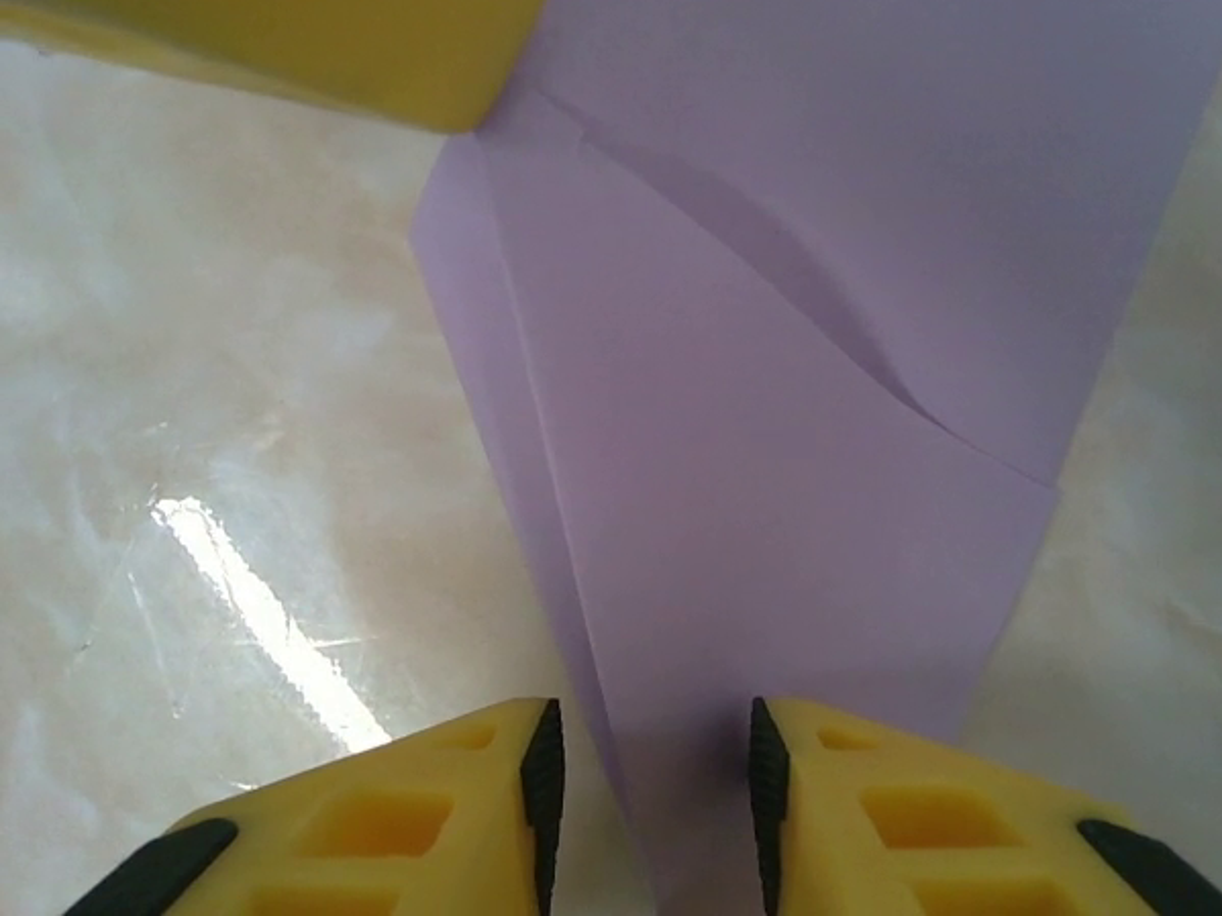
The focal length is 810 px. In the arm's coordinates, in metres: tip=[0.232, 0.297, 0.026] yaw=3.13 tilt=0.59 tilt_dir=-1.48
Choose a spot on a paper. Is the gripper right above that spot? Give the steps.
Paper: at (782, 253)
Where the gripper would land: (665, 712)
Error right in the image ~ 0.017 m
Error up in the image ~ 0.062 m
Image right, in the arm's axes = (cos(yaw), sin(yaw)) = (cos(3.13), sin(3.13)) = (-1.000, 0.012)
Image up, in the arm's axes = (-sin(yaw), cos(yaw)) = (-0.012, -1.000)
Move = error right * image right + error up * image up = 0.017 * (-1.000, 0.012) + 0.062 * (-0.012, -1.000) = (-0.018, -0.062) m
Goal = tip + move = (0.232, 0.297) + (-0.018, -0.062) = (0.214, 0.235) m
Length of the move = sqrt((-0.018)**2 + (-0.062)**2) = 0.065 m
Lined up (within 0.02 m)? 0.065 >= 0.02, so no
